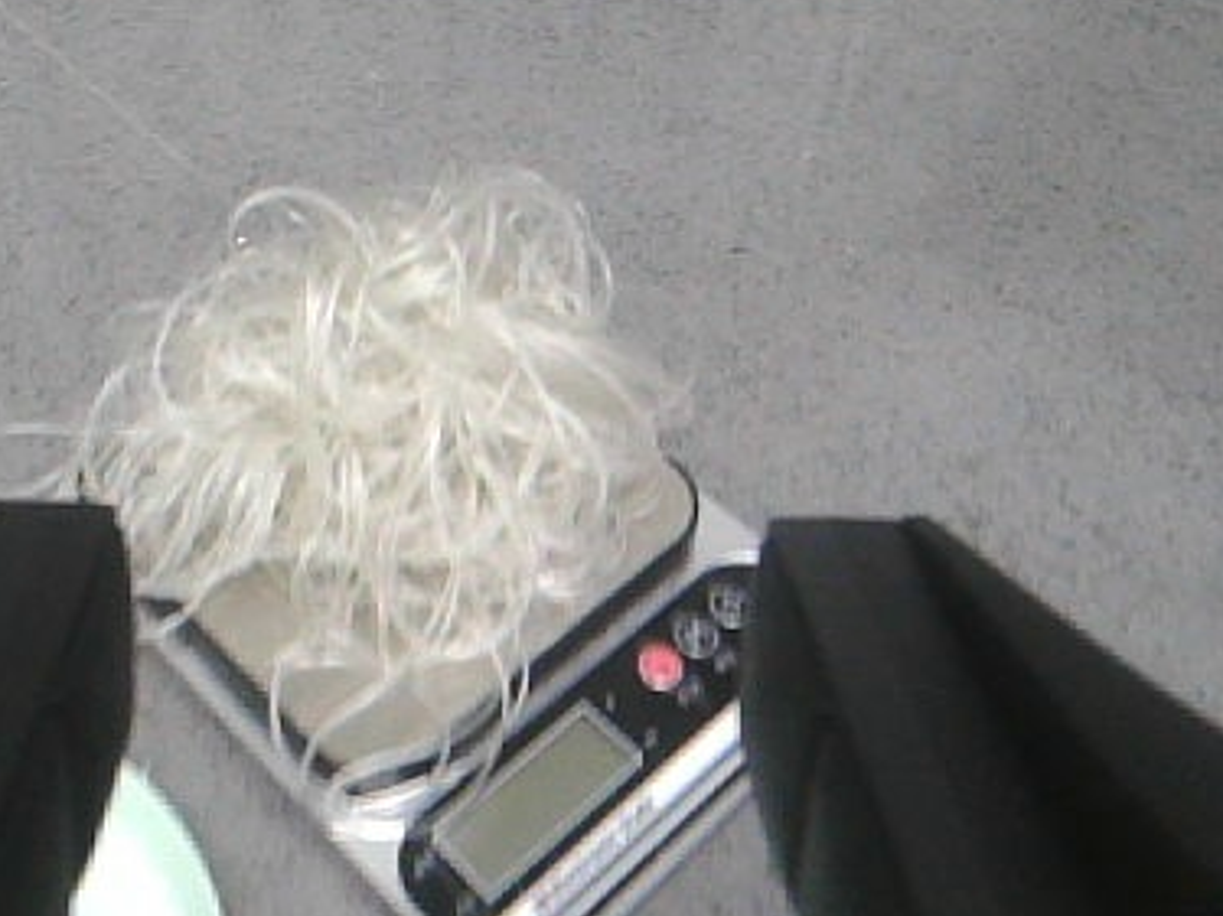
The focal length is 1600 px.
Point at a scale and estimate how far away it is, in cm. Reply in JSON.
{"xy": [510, 845], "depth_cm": 39.0}
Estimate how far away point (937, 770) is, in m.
0.09
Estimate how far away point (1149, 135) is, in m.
0.62
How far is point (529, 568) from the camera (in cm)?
42.5
